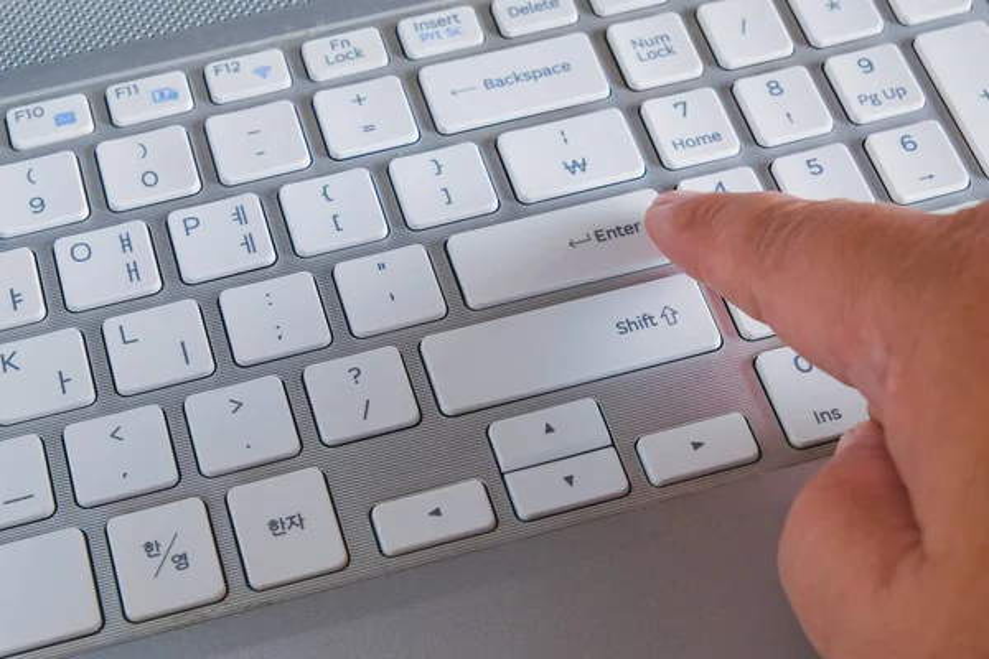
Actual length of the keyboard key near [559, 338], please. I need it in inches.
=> about 1.8 inches
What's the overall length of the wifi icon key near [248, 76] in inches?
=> about 0.6 inches
